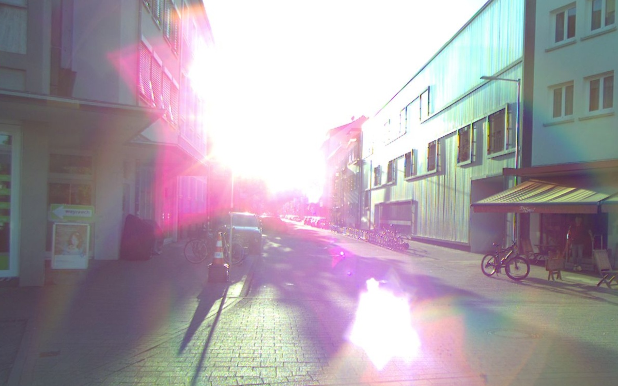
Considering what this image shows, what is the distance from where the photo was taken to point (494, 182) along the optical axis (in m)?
26.7

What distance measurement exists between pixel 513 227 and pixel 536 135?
380cm

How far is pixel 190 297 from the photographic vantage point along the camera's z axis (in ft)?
30.7

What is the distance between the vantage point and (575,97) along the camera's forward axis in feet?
61.4

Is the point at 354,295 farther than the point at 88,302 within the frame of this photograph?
Yes

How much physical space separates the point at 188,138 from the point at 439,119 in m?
15.3

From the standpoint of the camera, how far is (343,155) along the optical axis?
3005 inches

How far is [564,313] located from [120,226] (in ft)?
38.3

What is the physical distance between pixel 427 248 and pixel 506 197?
10295 mm

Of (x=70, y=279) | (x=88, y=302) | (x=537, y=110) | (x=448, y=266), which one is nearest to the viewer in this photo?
(x=88, y=302)

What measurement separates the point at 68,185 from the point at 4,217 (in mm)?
4922

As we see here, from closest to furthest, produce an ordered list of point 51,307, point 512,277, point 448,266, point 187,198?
point 51,307 → point 512,277 → point 448,266 → point 187,198

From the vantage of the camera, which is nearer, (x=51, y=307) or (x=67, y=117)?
(x=51, y=307)

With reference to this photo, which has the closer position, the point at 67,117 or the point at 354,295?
the point at 67,117

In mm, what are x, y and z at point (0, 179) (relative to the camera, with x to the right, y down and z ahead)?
(-5696, -244, 9618)

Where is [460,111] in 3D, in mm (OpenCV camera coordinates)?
(8374, -4273, 28387)

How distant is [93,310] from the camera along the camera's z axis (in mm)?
7801

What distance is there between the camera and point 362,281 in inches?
520

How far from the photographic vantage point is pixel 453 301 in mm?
10277

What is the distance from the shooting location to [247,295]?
982 cm

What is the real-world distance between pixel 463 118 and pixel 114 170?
1939 cm

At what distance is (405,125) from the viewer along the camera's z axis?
130ft

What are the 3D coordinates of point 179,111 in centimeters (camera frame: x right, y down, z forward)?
(-639, -385, 2565)
